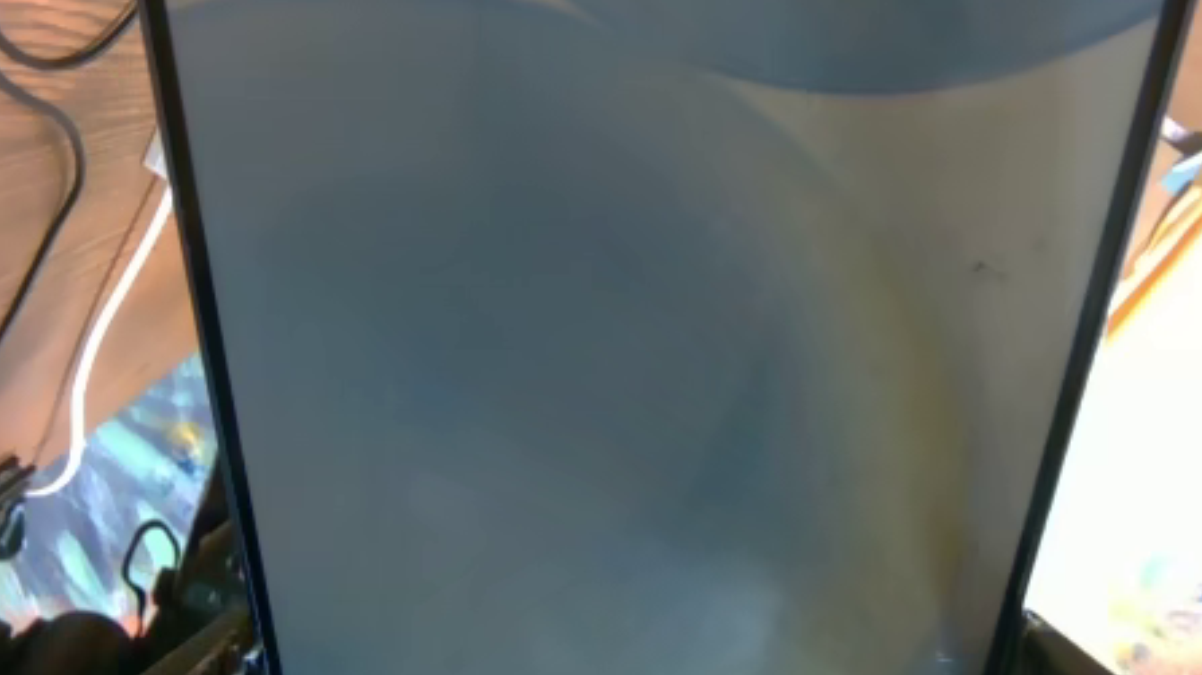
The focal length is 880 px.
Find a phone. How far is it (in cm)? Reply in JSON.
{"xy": [646, 348], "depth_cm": 7.1}
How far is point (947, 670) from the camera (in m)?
0.08
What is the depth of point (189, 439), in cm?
101.9
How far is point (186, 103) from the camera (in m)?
0.07
